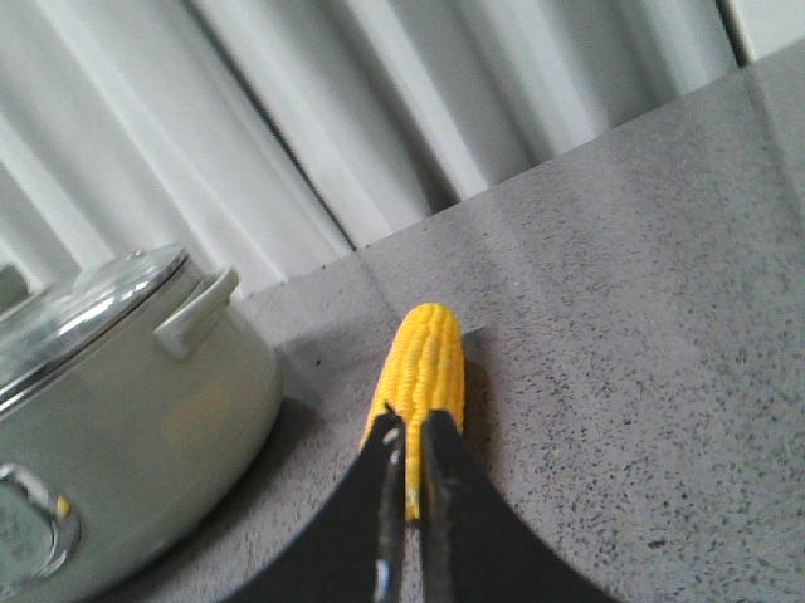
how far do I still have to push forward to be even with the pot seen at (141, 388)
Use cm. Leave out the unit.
21.1
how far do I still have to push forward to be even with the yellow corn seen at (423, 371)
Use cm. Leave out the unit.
18.6
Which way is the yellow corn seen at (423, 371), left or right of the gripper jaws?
right
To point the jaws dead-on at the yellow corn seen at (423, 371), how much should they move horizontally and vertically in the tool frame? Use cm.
right by 1.0, down by 8.2
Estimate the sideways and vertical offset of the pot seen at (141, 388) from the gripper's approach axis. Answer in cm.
left by 14.8, down by 10.5
